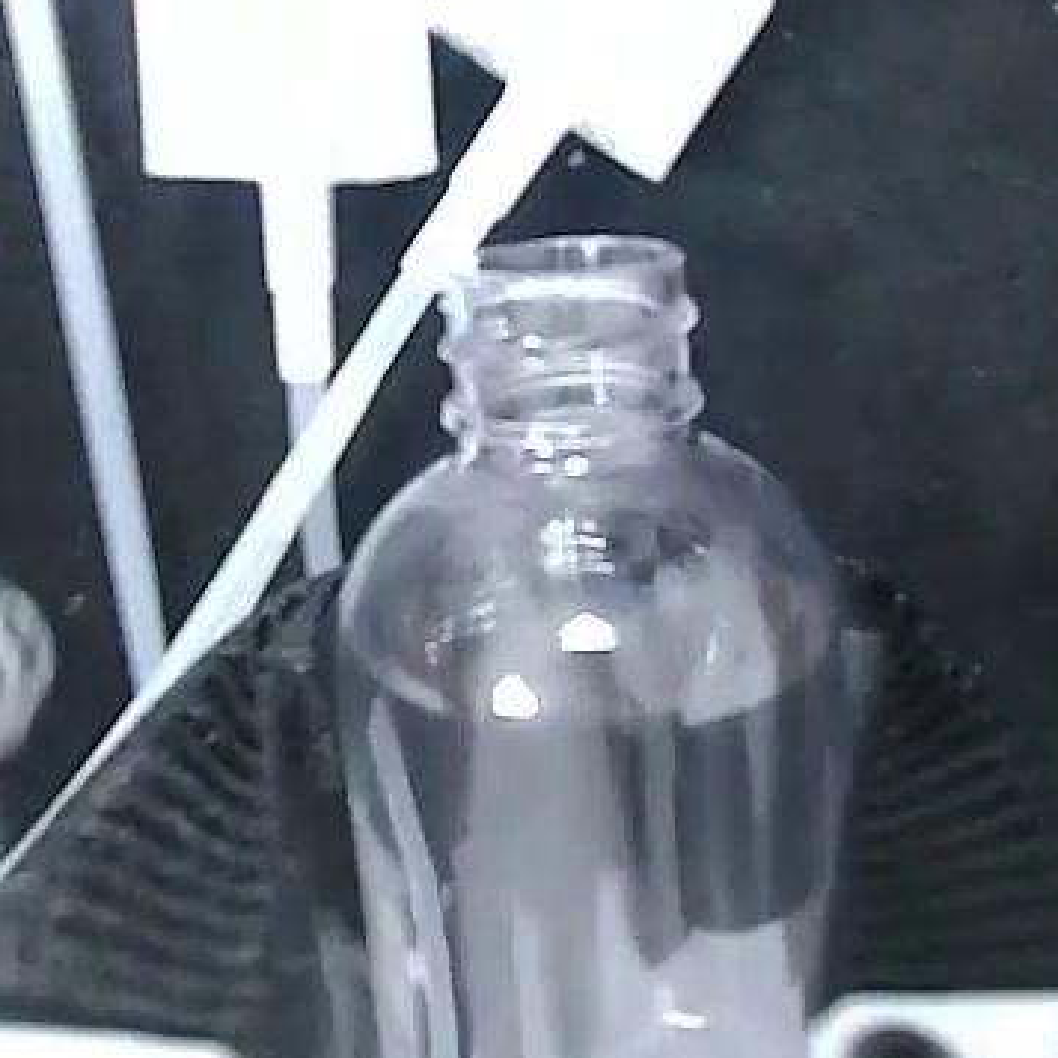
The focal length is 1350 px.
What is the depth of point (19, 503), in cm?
12.9
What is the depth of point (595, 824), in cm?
10.7
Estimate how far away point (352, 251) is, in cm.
12.2
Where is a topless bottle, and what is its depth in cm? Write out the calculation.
Pixel: (572, 732)
Opposite edges: (337, 705), (866, 705)
Apparent span = 866 - 337 = 529 px
True span ~ 4.5 cm
Distance = focal length * true span / apparent span = 1350 * 4.5 / 529 = 11.5 cm
